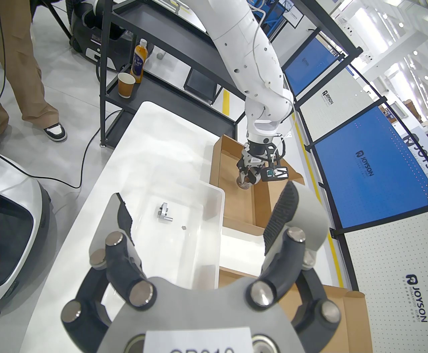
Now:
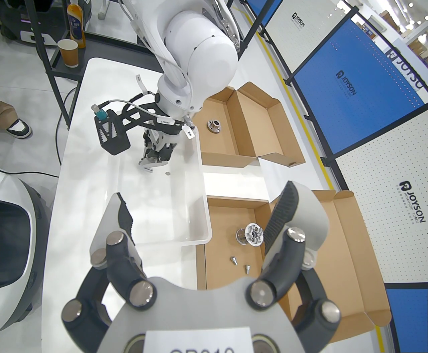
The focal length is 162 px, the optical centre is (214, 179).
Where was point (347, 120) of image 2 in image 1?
[361, 197]
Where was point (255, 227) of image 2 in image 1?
hidden
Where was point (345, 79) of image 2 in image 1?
[364, 159]
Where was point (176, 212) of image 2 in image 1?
[182, 273]
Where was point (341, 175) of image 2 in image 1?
[348, 253]
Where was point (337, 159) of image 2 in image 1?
[346, 234]
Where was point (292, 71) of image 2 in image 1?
[313, 140]
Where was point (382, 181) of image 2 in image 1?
[389, 270]
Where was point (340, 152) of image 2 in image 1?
[350, 228]
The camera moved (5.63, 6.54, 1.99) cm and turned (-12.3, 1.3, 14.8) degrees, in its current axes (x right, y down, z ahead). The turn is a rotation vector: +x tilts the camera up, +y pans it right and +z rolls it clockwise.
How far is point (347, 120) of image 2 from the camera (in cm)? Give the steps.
Match in image 1: (361, 197)
Lens distortion: too large to triangulate
Estimated depth ≈ 152.3 cm
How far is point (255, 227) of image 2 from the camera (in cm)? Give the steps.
Match in image 1: hidden, so can't triangulate
Estimated depth ≈ 41.3 cm
